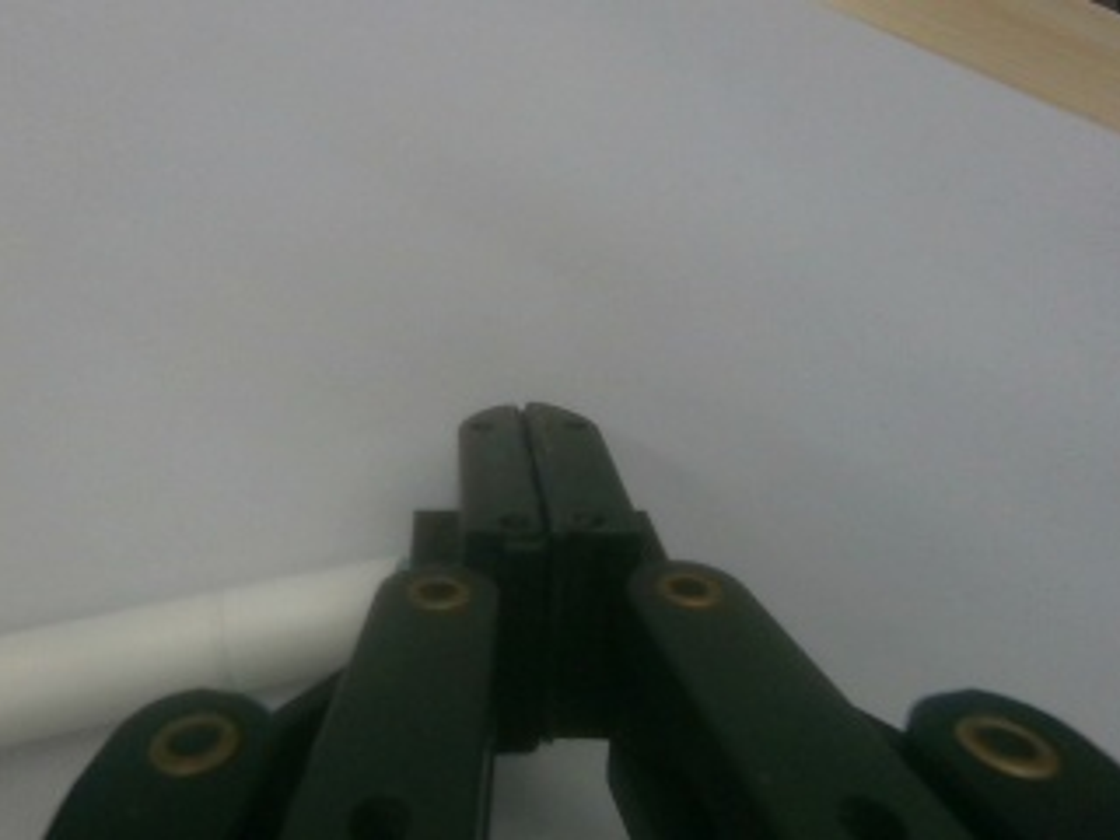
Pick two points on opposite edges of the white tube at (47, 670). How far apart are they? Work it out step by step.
Real span ~ 1.3 cm
Endpoints: (39, 632), (62, 731)
Apparent span = sqrt((62 - 39)**2 + (731 - 632)**2) = 102 px
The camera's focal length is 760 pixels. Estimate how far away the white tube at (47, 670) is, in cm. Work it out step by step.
Distance from the camera = focal length * real span / apparent span = 760 * 1.3 / 102 = 9.7 cm
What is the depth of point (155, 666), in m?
0.090
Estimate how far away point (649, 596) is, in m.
0.070
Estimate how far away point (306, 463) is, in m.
0.116
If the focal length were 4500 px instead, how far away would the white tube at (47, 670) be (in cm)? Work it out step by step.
Distance from the camera = focal length * real span / apparent span = 4500 * 1.3 / 102 = 57.4 cm
